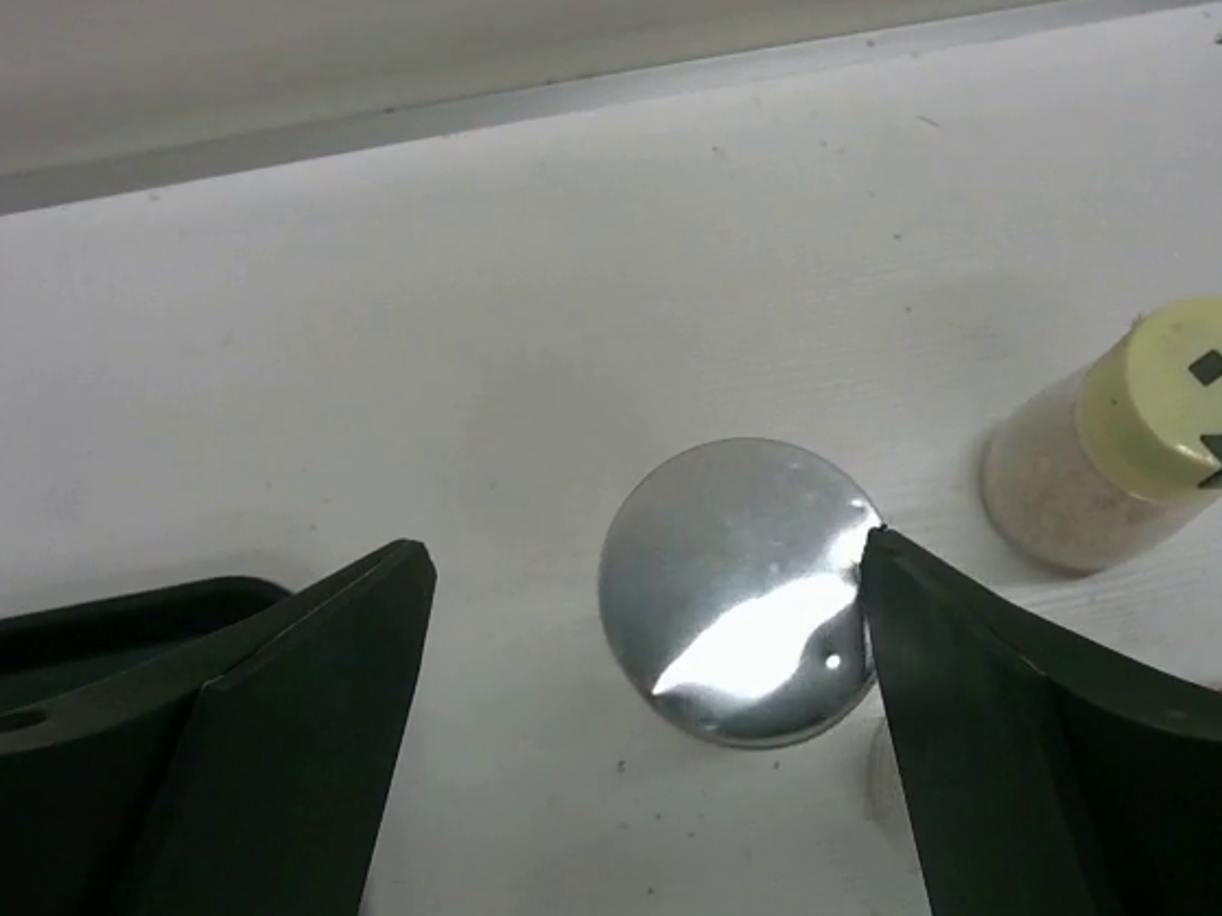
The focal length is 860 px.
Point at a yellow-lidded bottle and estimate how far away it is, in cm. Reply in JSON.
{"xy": [1201, 403], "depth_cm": 20.9}
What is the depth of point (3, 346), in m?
0.359
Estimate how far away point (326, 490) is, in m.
0.330
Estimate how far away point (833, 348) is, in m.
0.334
